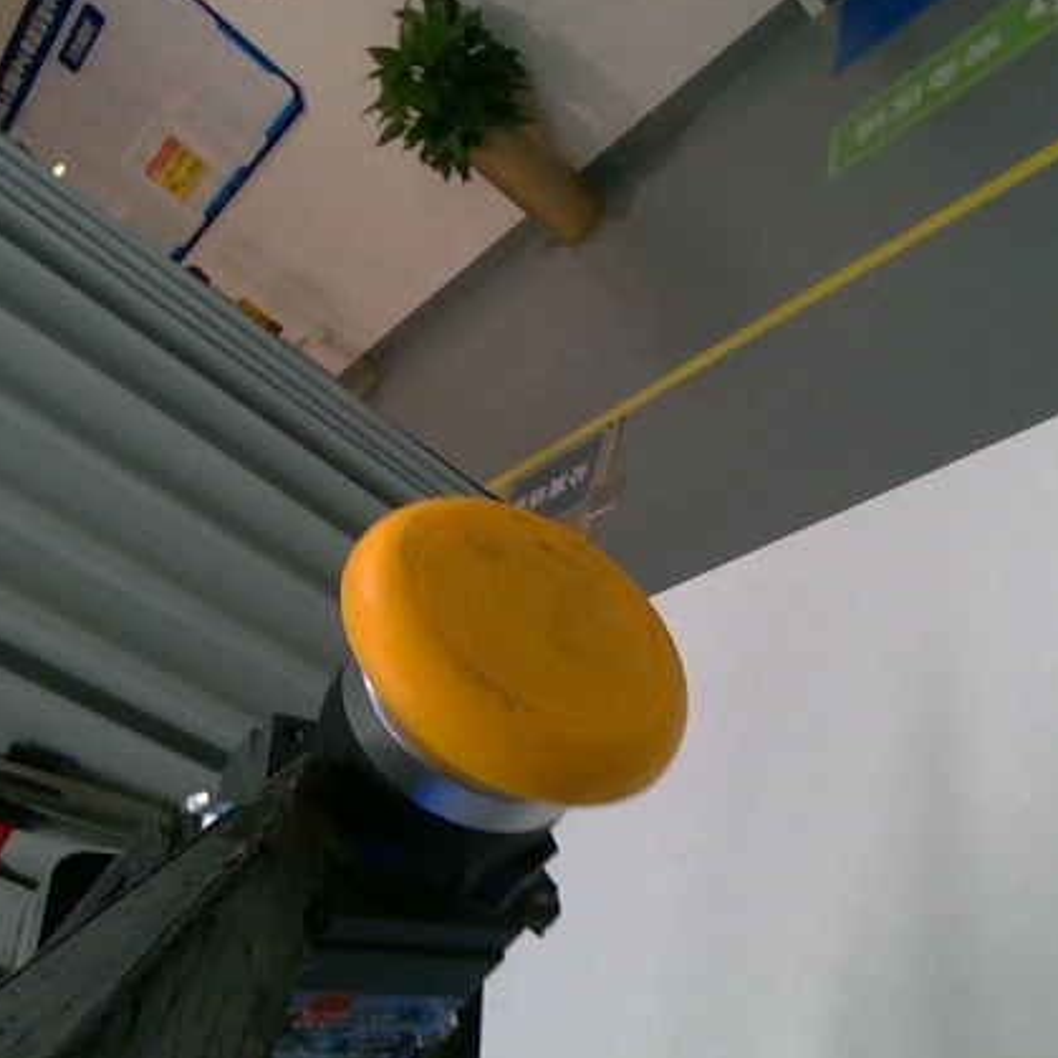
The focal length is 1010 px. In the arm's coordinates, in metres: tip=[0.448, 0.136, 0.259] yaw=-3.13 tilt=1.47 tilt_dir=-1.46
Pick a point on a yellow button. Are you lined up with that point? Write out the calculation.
Yellow button: pixel (508, 645)
Spot straight below the gripper: (726, 787)
Offset right in the picture ~ -0.002 m
Offset up in the picture ~ 0.002 m
Picture right, in the arm's axes = (cos(yaw), sin(yaw)) = (cos(-3.13), sin(-3.13)) = (-1.000, -0.012)
Picture up, in the arm's axes = (-sin(yaw), cos(yaw)) = (0.012, -1.000)
Move = offset right * picture right + offset up * picture up = -0.002 * (-1.000, -0.012) + 0.002 * (0.012, -1.000) = (0.002, -0.002) m
Goal = tip + move = (0.448, 0.136) + (0.002, -0.002) = (0.450, 0.134) m
Length of the move = sqrt(0.002**2 + (-0.002)**2) = 0.003 m
Lined up (within 0.02 m)? 0.003 < 0.02, so yes
